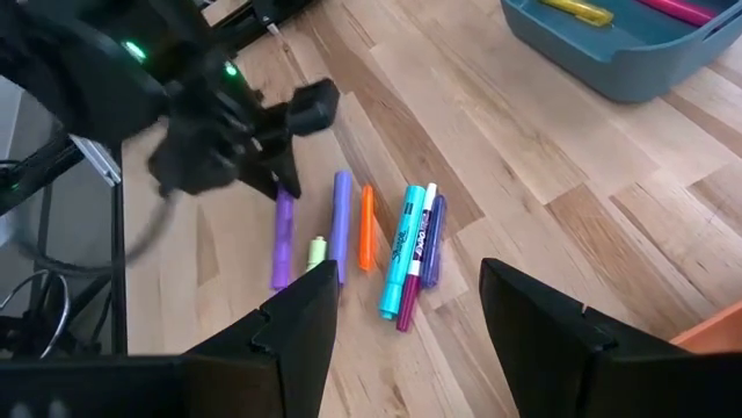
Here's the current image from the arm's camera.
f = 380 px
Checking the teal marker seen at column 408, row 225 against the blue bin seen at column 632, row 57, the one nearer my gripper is the teal marker.
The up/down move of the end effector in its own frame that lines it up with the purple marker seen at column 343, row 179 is 5 centimeters down.
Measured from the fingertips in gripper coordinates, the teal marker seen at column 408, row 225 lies 2 centimeters right, 8 centimeters down and 21 centimeters forward.
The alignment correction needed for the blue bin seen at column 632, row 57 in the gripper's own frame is 17 centimeters right and 6 centimeters up.
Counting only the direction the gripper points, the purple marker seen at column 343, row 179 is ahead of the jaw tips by 28 centimeters.
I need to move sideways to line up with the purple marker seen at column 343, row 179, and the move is 5 centimeters left.
